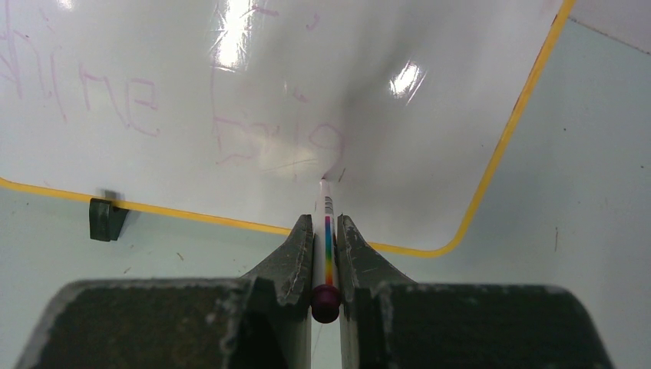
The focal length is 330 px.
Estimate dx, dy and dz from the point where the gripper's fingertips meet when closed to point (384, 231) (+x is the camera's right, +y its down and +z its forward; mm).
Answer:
(43, 17, 103)

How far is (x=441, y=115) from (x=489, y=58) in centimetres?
4.3

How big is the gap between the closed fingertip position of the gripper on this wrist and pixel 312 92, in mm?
94

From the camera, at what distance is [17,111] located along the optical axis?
20.5 centimetres

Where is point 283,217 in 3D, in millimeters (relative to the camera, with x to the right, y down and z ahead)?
(-33, 24, 244)

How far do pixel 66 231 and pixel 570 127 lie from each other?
0.497 meters

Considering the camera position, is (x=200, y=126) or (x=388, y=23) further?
(x=200, y=126)

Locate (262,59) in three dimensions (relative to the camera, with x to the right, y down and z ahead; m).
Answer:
(-0.039, -0.075, 0.196)

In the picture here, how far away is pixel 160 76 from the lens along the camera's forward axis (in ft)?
0.652

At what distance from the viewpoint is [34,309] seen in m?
0.223

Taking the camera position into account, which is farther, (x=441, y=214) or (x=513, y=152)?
(x=513, y=152)

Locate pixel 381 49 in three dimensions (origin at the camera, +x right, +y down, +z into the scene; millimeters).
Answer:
(32, -81, 196)

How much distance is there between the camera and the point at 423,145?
0.731ft

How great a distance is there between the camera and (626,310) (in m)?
0.300

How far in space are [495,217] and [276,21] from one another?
10.15 inches

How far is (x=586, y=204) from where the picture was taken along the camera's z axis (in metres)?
0.337

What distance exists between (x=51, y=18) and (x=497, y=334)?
25.3cm

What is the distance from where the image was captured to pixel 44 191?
0.230 m

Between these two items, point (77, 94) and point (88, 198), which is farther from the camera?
point (88, 198)

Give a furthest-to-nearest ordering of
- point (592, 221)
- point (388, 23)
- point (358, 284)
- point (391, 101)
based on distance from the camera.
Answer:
1. point (592, 221)
2. point (391, 101)
3. point (388, 23)
4. point (358, 284)

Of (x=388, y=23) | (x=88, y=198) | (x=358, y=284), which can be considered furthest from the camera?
(x=88, y=198)

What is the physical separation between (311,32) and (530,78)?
0.458 feet

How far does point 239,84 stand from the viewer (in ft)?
0.663

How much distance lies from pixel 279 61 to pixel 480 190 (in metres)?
0.165

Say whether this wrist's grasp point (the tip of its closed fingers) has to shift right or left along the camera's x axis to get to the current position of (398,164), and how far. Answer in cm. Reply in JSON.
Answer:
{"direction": "right", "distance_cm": 4.9}

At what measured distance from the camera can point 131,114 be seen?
0.208 meters

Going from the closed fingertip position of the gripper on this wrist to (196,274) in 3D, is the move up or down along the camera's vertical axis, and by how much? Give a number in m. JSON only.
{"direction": "down", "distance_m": 0.050}
